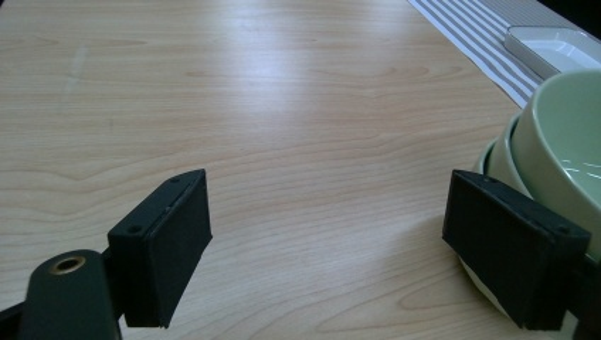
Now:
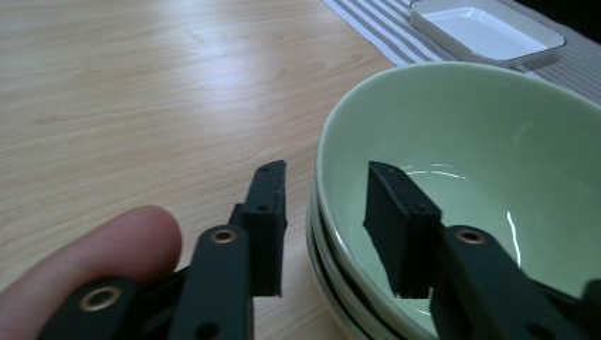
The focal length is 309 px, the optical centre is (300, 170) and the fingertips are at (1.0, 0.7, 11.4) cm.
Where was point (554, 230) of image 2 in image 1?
out of view
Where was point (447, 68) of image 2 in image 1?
out of view
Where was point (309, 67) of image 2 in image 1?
[415, 70]
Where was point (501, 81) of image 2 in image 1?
out of view
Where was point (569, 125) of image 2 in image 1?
out of view
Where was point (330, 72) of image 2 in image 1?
[434, 78]
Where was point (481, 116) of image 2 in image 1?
out of view
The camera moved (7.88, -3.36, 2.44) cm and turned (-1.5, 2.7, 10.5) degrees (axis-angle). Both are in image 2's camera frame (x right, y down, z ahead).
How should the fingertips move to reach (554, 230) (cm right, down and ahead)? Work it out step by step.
Same point in image 1: out of view, so can't triangulate
Estimated depth ≈ 13.5 cm
Right of the camera ≈ 11.3 cm
Down from the camera ≈ 2.7 cm
Offset = (right, down, depth) - fingertips = (11.3, 2.7, 13.5) - (1.0, 0.7, 11.4) = (10.3, 2.0, 2.1) cm
Between the fingers? no
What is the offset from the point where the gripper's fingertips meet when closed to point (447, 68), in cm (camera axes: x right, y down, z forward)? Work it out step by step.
Same point in image 1: out of view, so can't triangulate
Estimated depth ≈ 13.0 cm
Right of the camera = (x - centre x) × depth / focal length = (447 - 300) × 13.0 / 309 = 6.2 cm
Down from the camera = (y - centre y) × depth / focal length = (68 - 170) × 13.0 / 309 = -4.3 cm
Offset = (right, down, depth) - fingertips = (6.2, -4.3, 13.0) - (1.0, 0.7, 11.4) = (5.2, -5.0, 1.6) cm
Between the fingers? no
